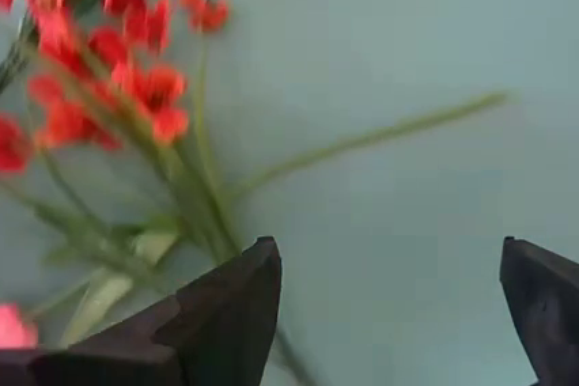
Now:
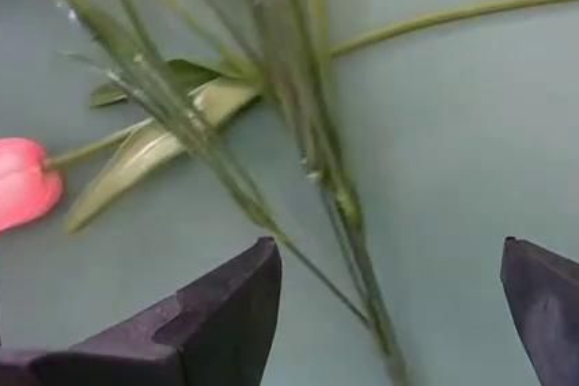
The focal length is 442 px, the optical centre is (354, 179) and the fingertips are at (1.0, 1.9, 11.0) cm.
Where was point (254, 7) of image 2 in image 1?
[169, 183]
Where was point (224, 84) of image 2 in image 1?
[153, 234]
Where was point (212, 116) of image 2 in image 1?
[151, 257]
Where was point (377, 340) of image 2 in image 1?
[293, 376]
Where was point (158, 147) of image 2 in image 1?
[116, 286]
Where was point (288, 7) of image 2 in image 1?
[190, 175]
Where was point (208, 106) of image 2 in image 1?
[146, 252]
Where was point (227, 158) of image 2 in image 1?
[168, 285]
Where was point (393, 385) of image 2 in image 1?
out of view
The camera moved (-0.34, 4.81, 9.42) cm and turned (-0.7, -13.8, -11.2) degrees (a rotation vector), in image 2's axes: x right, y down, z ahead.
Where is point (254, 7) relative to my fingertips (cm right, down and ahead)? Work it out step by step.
Same point in image 1: (169, 183)
Lens distortion: small
Without the rotation = (169, 183) rotated by (0.7, 13.8, 11.2) degrees = (287, 154)
Shift in y = 154 - 7 = 147 px
Pixels from centre = 154 - 179 = -25 px
Depth = (focal length * move down - pixels from centre * move ahead) / shift = (442 * 4.81 - (-25) * 9.42) / 147 = (2126.02 - (-235.5)) / 147 = 2361.52 / 147 = 16.1 cm
Right of the camera = (x - centre x) * depth / focal length = (254 - 354) * 16.1 / 442 = -3.6 cm
Down from the camera = (y - centre y) * depth / focal length = (7 - 179) * 16.1 / 442 = -6.3 cm
From the fingertips = (right, down, depth) - fingertips = (-3.6, -6.3, 16.1) - (1.0, 1.9, 11.0) = (-4.6, -8.2, 5.1) cm
Is that point where the fingertips would close? no
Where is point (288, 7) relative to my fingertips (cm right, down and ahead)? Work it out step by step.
Same point in image 1: (190, 175)
Lens distortion: small
Without the rotation = (190, 175) rotated by (0.7, 13.8, 11.2) degrees = (307, 150)
Shift in y = 150 - 7 = 143 px
Pixels from centre = 150 - 179 = -29 px
Depth = (focal length * move down - pixels from centre * move ahead) / shift = (442 * 4.81 - (-29) * 9.42) / 143 = (2126.02 - (-273.18)) / 143 = 2399.2 / 143 = 16.8 cm
Right of the camera = (x - centre x) * depth / focal length = (288 - 354) * 16.8 / 442 = -2.5 cm
Down from the camera = (y - centre y) * depth / focal length = (7 - 179) * 16.8 / 442 = -6.5 cm
From the fingertips = (right, down, depth) - fingertips = (-2.5, -6.5, 16.8) - (1.0, 1.9, 11.0) = (-3.5, -8.4, 5.8) cm
Is that point where the fingertips would close? no
